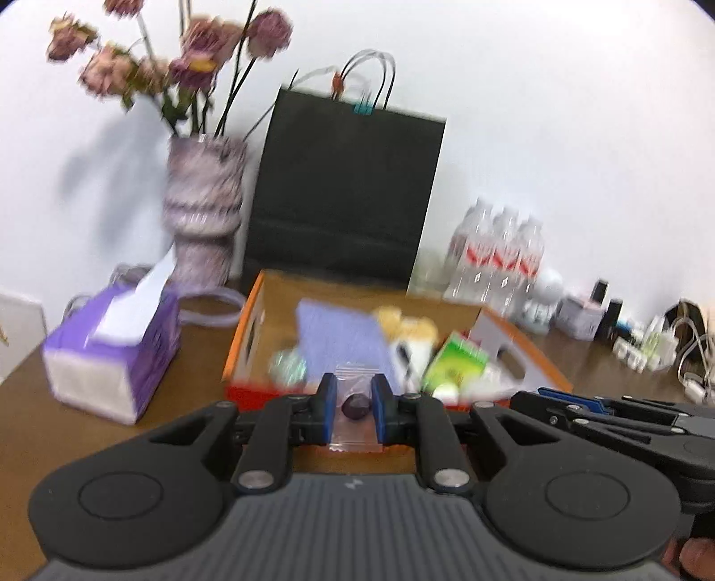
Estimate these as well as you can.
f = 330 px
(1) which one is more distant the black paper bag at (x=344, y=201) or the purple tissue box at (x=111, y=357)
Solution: the black paper bag
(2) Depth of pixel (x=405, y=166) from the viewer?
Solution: 45.7 centimetres
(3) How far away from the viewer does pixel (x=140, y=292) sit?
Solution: 25.3 centimetres
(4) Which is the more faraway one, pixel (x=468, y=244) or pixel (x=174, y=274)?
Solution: pixel (x=468, y=244)
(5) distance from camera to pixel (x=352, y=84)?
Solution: 49.6 centimetres
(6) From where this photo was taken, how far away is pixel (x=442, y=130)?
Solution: 43.2 centimetres
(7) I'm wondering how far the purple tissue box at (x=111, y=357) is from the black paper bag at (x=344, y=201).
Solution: 36.9 centimetres
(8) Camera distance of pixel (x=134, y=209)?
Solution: 53.1 centimetres
